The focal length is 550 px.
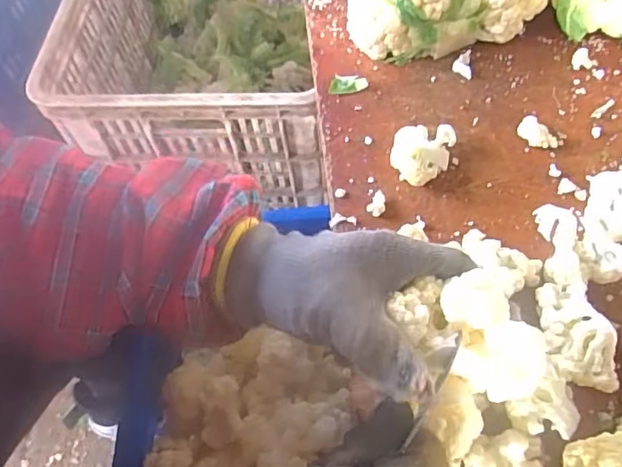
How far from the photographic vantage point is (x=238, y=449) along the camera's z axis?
0.434 meters

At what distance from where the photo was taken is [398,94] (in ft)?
1.672

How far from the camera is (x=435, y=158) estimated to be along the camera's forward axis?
44.5 centimetres

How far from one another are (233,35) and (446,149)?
2.141ft

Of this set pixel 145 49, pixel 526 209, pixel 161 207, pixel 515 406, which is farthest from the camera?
pixel 145 49

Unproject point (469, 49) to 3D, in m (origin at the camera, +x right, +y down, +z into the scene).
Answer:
(0.152, -0.176, 0.513)

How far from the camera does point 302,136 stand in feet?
2.231

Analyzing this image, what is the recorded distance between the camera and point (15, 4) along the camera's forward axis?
846mm

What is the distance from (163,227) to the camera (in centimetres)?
27.7

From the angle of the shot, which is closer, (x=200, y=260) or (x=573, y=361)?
(x=200, y=260)

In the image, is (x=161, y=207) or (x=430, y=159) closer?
(x=161, y=207)

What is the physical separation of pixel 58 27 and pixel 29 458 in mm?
548

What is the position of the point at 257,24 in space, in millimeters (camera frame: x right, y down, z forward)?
(-96, -376, 986)

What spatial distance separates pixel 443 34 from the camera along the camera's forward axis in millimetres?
506

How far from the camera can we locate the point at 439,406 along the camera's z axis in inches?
10.57

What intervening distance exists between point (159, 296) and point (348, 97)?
302 mm

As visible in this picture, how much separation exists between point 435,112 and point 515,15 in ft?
0.384

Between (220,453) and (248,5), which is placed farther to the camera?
(248,5)

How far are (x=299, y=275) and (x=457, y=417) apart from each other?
104 millimetres

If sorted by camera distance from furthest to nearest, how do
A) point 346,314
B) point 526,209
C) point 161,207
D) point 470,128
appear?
1. point 470,128
2. point 526,209
3. point 161,207
4. point 346,314

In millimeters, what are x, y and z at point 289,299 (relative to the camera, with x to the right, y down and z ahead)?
(-10, 31, 264)

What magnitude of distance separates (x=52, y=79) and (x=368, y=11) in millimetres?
412

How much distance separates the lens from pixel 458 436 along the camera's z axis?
0.872 ft
